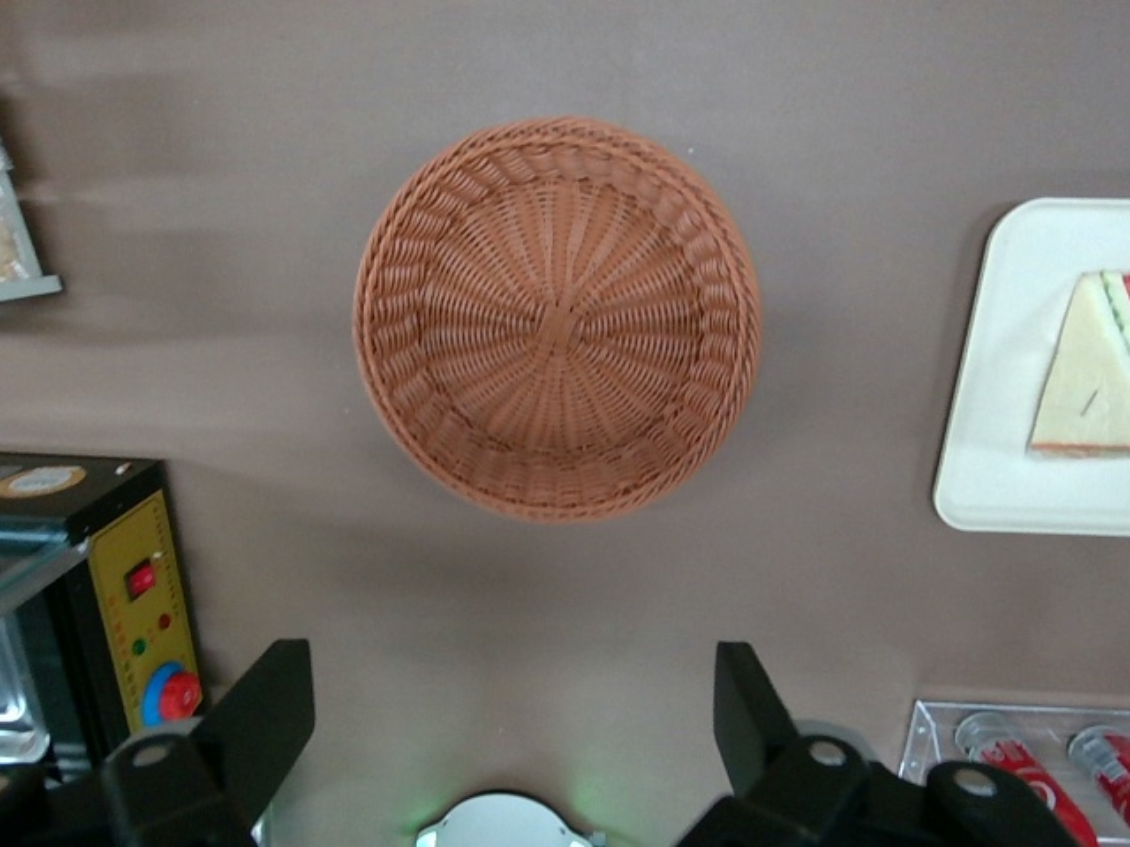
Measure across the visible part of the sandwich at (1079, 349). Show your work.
True size ≈ 14.6 cm
Opposite edges: (1079, 277), (1079, 456)
Size in pixels = 456 − 277 = 179 px
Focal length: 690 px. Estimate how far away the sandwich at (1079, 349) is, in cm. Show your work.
Distance = focal length × true size ÷ size in pixels = 690 × 14.6 ÷ 179 = 56.3 cm
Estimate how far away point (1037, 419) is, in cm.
54.8
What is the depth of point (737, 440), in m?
0.57
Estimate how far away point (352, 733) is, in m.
0.70
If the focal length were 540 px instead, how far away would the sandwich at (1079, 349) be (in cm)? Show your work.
Distance = focal length × true size ÷ size in pixels = 540 × 14.6 ÷ 179 = 44.0 cm
